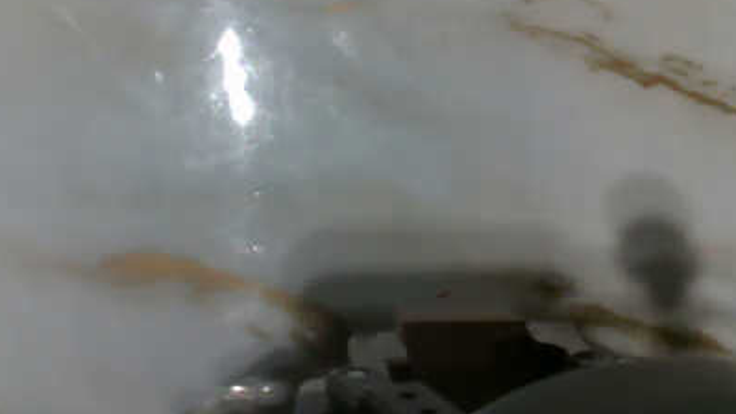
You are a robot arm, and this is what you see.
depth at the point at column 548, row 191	30.4 cm
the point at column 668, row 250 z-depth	31.0 cm
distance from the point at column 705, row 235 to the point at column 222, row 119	17.8 cm
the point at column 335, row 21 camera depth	29.4 cm
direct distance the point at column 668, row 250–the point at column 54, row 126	22.2 cm
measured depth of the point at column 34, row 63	28.2 cm
